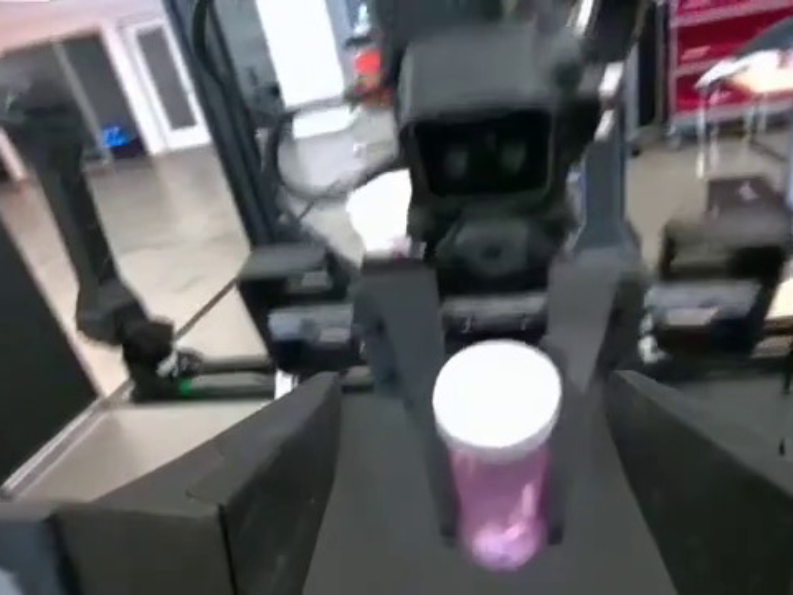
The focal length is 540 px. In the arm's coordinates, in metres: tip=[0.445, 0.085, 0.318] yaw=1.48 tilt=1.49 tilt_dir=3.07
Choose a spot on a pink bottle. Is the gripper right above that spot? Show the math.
Pink bottle: pixel (493, 455)
Where the gripper would land: (481, 433)
Error right in the picture ≈ 0.002 m
Error up in the picture ≈ -0.005 m
Picture right, in the arm's axes = (cos(yaw), sin(yaw)) = (cos(1.48), sin(1.48)) = (0.091, 0.996)
Picture up, in the arm's axes = (-sin(yaw), cos(yaw)) = (-0.996, 0.091)
Move = error right · picture right + error up · picture up = 0.002 · (0.091, 0.996) + (-0.005) · (-0.996, 0.091) = (0.005, 0.002) m
Goal = tip + move = (0.445, 0.085) + (0.005, 0.002) = (0.450, 0.087) m
Length of the move = √(0.005² + 0.002²) = 0.005 m
Lined up (within 0.02 m)? 0.005 < 0.02, so yes
